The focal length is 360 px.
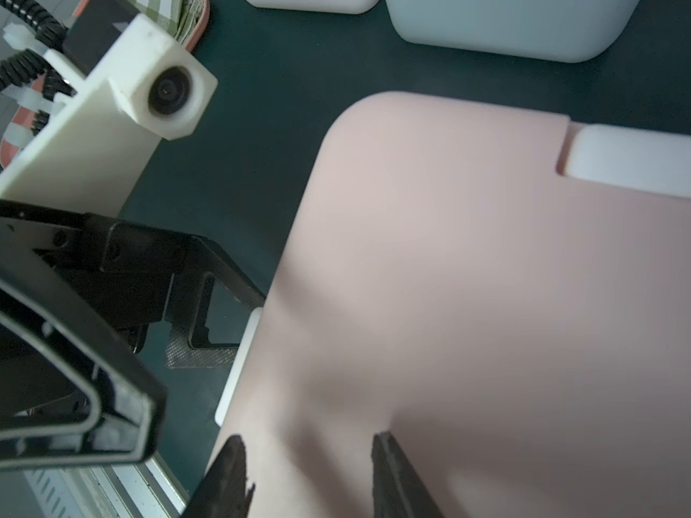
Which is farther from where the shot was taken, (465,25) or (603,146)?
(465,25)

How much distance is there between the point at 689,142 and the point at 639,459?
0.224ft

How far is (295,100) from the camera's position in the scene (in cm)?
30.8

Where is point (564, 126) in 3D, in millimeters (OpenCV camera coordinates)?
(57, -33, 103)

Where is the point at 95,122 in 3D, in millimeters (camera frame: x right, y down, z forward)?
(-83, -42, 109)

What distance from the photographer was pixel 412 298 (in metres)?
0.106

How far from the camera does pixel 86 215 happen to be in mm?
126

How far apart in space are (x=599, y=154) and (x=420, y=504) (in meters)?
0.089

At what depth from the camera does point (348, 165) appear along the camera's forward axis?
119 mm

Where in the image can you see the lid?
(529, 329)

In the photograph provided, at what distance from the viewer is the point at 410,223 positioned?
0.110 metres

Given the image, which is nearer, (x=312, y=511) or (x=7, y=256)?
(x=7, y=256)

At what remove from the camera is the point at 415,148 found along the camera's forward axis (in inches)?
4.43

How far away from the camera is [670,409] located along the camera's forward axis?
87 mm

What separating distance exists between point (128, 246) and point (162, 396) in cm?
8.2

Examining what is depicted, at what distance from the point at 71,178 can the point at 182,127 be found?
4.8 centimetres

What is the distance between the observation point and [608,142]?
0.099 meters

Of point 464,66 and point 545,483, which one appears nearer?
point 545,483
